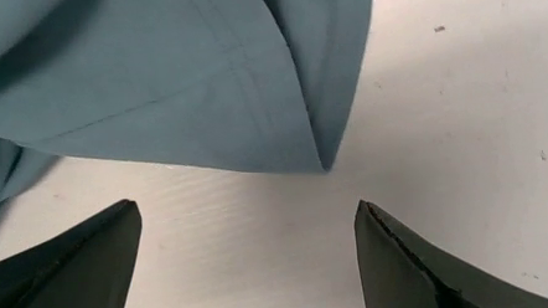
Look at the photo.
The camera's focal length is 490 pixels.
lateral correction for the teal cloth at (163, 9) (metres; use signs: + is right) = -0.034
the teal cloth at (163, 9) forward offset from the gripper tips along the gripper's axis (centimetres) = 8.0
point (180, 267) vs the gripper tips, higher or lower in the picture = lower
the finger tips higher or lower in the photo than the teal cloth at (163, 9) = lower
